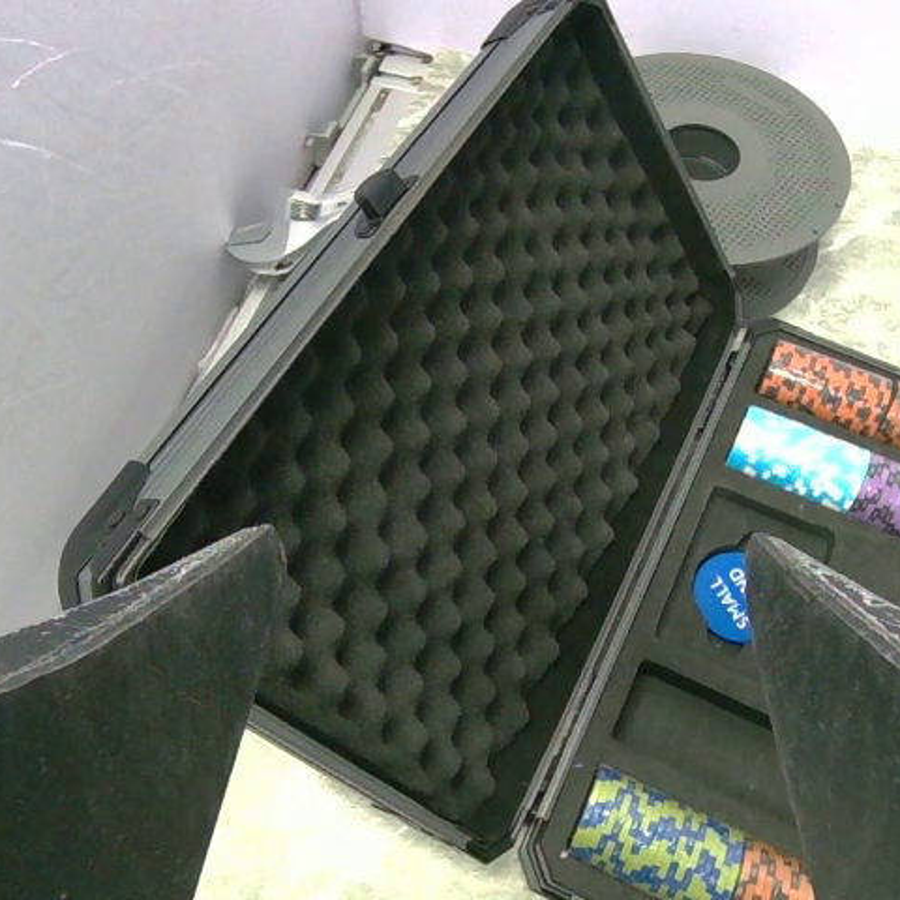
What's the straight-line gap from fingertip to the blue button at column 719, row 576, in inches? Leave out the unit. 11
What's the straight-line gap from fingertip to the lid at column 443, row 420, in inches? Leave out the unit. 7
